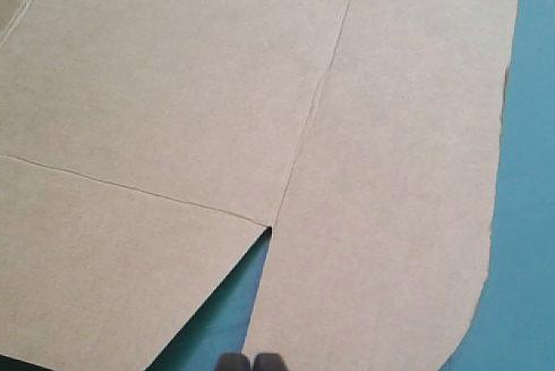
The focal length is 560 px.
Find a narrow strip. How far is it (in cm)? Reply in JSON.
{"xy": [392, 227], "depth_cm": 24.6}
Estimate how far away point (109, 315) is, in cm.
22.5
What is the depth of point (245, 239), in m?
0.241
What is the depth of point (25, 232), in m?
0.243
